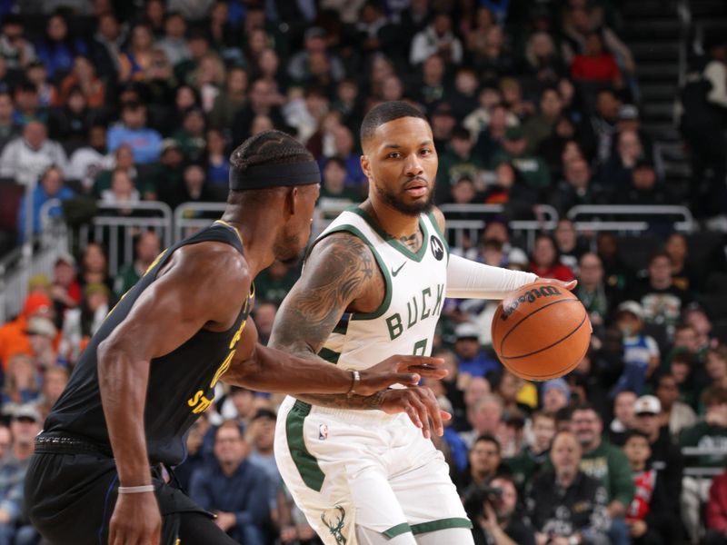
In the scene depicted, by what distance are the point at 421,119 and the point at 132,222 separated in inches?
301

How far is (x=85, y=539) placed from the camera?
3984 mm

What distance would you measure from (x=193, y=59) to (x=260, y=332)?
5.61 metres

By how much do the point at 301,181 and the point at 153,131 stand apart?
10.3 m

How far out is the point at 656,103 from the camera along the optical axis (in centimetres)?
1748

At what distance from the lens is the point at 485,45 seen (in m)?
16.0

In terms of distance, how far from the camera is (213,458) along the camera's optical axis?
9.71 m

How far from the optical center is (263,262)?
4289 mm

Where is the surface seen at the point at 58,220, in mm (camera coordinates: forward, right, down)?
(12695, -3236, -555)

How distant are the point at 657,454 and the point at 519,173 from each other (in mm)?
4505

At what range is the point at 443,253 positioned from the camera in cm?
565

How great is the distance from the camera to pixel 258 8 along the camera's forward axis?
1628 cm

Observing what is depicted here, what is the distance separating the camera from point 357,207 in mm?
5543

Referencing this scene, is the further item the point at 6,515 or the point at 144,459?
the point at 6,515

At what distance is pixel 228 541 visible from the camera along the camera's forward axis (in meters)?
4.06

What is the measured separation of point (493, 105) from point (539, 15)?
2.82m

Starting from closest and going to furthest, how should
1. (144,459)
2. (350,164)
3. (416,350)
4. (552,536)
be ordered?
(144,459) < (416,350) < (552,536) < (350,164)

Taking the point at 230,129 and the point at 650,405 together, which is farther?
the point at 230,129

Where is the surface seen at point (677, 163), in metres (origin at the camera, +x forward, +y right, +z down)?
(16.56, 4.35, -1.52)

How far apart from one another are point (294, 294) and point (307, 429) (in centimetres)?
61

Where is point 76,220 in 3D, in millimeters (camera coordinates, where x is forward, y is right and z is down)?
(12508, -2998, -546)

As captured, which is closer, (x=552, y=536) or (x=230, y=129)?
(x=552, y=536)

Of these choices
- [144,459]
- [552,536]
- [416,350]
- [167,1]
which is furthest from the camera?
[167,1]
